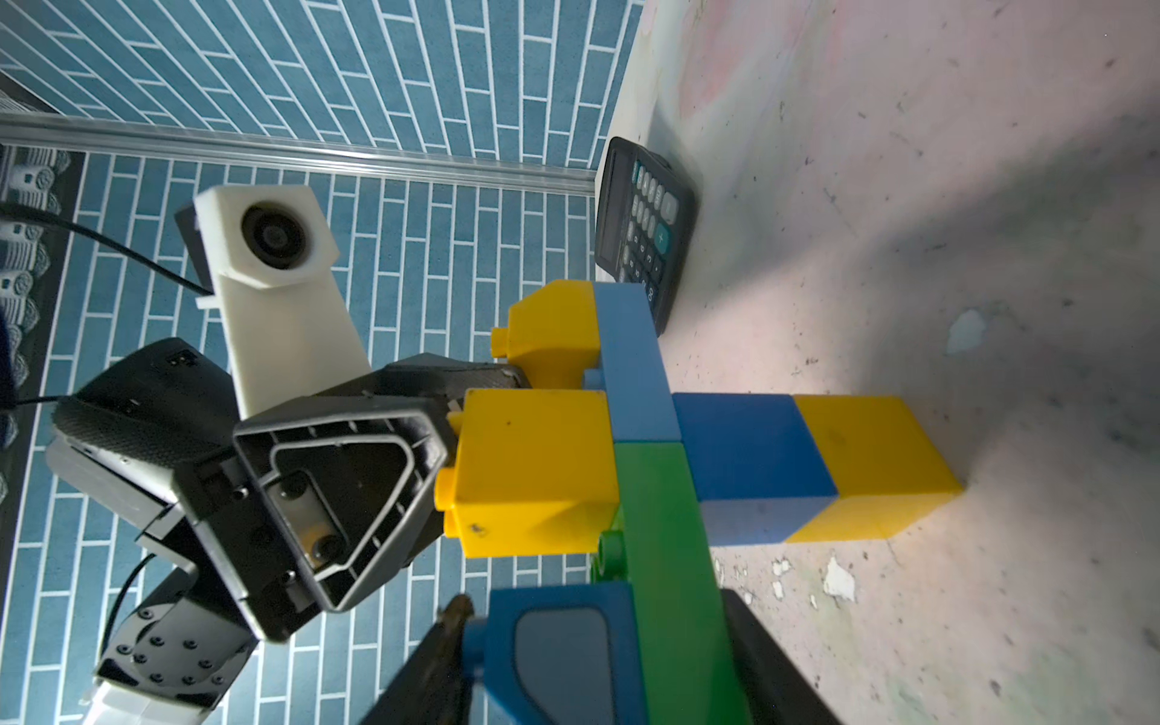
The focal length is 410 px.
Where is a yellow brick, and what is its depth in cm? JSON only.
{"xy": [529, 494], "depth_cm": 9.6}
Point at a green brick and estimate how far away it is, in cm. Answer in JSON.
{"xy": [695, 690], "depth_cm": 7.6}
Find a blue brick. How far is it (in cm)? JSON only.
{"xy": [642, 414], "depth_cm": 11.2}
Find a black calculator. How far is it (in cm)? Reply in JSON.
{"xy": [646, 215], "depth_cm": 33.9}
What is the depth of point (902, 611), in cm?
12.9
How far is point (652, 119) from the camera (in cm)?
40.1
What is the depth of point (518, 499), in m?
0.095
